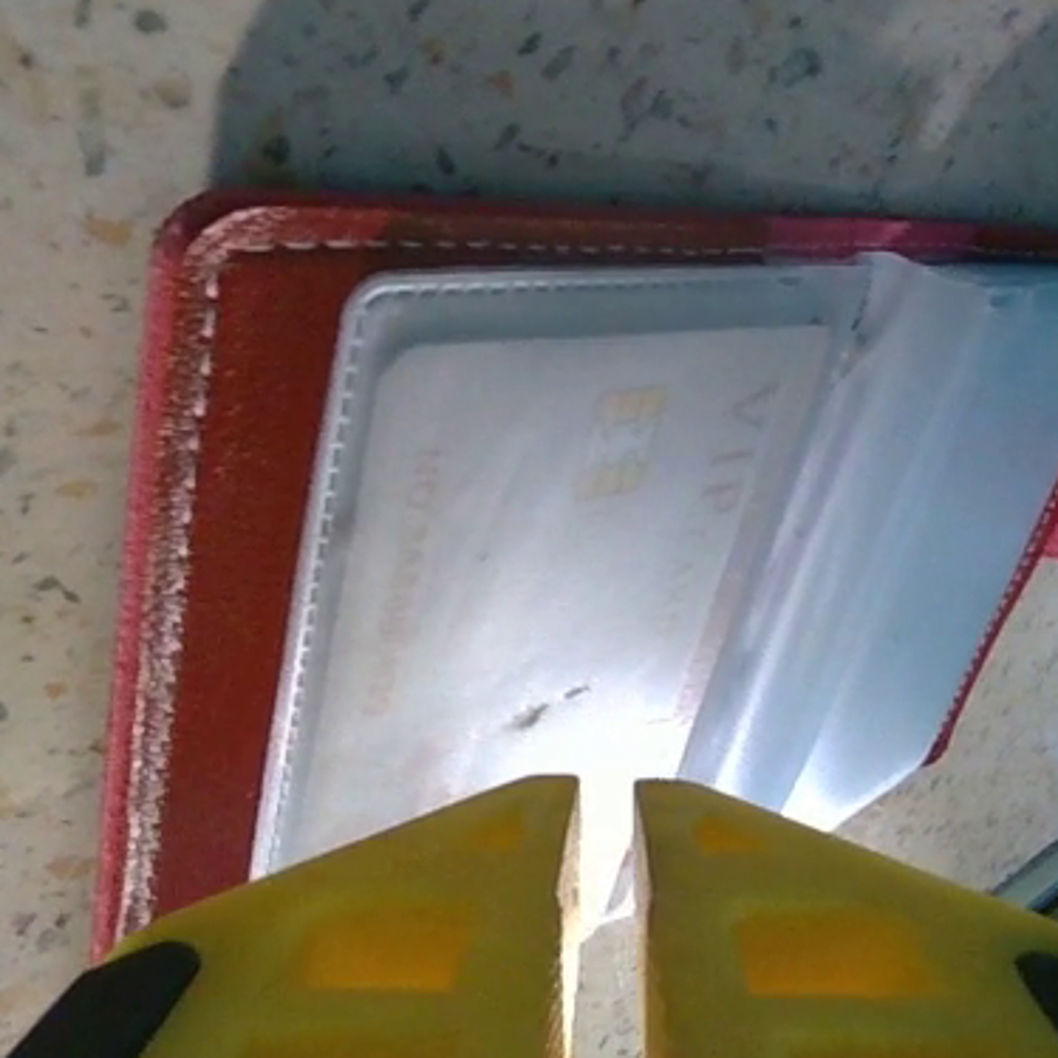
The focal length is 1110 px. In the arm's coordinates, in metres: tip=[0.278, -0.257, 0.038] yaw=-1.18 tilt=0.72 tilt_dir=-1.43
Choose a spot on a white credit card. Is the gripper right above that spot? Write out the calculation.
White credit card: at (544, 533)
Going straight down, the gripper lands at: (472, 695)
Offset right in the image ≈ 0.010 m
Offset up in the image ≈ 0.016 m
Image right, in the arm's axes = (cos(yaw), sin(yaw)) = (cos(-1.18), sin(-1.18)) = (0.381, -0.925)
Image up, in the arm's axes = (-sin(yaw), cos(yaw)) = (0.925, 0.381)
Move = offset right × image right + offset up × image up = 0.010 × (0.381, -0.925) + 0.016 × (0.925, 0.381) = (0.019, -0.003) m
New position = tip + move = (0.278, -0.257) + (0.019, -0.003) = (0.297, -0.260) m
Distance to move = √(0.019² + (-0.003)²) = 0.019 m
Lined up (within 0.02 m)? 0.019 < 0.02, so yes
